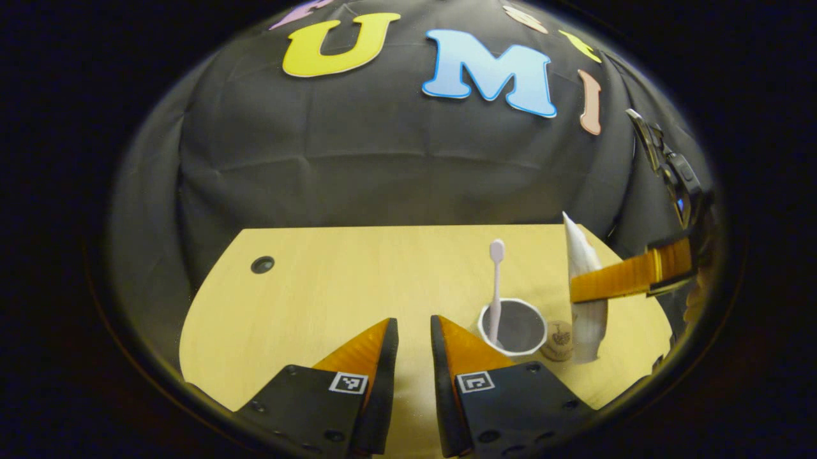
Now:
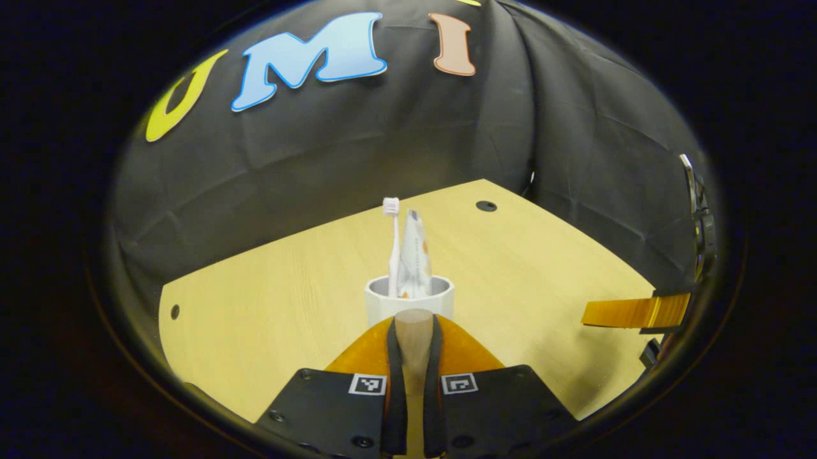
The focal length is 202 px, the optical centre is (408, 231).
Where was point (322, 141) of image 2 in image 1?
[496, 155]
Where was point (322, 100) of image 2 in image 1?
[505, 120]
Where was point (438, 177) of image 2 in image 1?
[559, 215]
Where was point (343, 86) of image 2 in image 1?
[522, 116]
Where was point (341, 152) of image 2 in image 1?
[506, 170]
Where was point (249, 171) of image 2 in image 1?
[422, 155]
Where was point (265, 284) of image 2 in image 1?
[404, 265]
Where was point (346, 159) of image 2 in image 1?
[508, 177]
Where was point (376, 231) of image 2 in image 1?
[512, 246]
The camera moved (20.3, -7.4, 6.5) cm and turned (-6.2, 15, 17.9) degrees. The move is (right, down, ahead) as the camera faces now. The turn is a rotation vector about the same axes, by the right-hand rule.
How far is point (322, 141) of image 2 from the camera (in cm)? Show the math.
Match in image 1: (496, 155)
Lens distortion: too large to triangulate
Depth by eye ≈ 36.3 cm
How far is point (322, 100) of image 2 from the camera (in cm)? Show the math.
Match in image 1: (505, 120)
Lens distortion: too large to triangulate
Depth by eye ≈ 30.8 cm
